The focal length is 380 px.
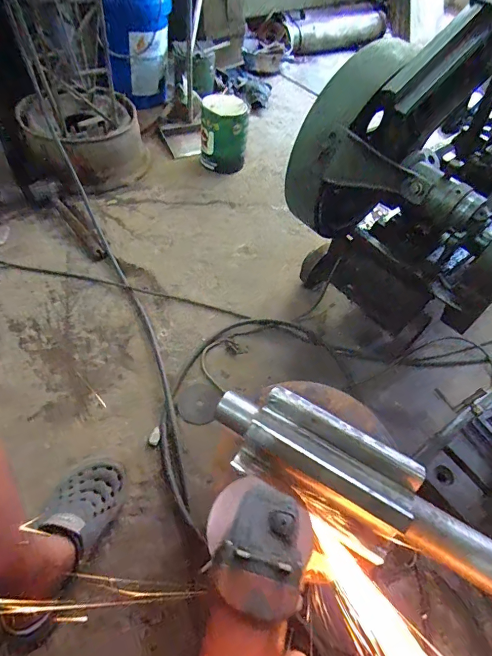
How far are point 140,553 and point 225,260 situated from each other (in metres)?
0.758

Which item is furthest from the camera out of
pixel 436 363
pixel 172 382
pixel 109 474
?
pixel 436 363

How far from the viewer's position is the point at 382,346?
3.361ft

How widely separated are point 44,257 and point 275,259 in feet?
2.228

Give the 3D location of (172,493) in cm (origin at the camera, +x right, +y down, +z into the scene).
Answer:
(-14.3, 32.2, 74.1)

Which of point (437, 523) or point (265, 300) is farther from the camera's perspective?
point (265, 300)

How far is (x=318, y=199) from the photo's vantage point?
662 mm

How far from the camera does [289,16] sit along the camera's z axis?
2254 millimetres

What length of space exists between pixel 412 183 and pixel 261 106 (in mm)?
1319

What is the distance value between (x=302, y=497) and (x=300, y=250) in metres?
0.911

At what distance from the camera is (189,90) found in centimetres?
142.6

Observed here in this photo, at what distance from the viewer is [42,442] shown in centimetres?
76.8

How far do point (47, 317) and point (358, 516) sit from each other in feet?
2.831

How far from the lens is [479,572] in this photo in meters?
0.359

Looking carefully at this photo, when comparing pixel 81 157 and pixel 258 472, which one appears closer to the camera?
pixel 258 472

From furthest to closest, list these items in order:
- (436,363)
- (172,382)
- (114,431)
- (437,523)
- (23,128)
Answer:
1. (23,128)
2. (436,363)
3. (172,382)
4. (114,431)
5. (437,523)

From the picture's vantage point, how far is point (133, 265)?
108.2cm

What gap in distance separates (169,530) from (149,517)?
0.146 feet

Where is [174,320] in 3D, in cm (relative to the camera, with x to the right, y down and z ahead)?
(-18.5, -2.0, 98.8)

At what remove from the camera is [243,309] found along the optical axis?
1.064m

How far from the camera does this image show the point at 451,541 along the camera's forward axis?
0.368 m

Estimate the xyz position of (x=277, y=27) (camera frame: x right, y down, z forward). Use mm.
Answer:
(181, -1722, 2176)

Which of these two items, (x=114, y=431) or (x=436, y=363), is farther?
(x=436, y=363)
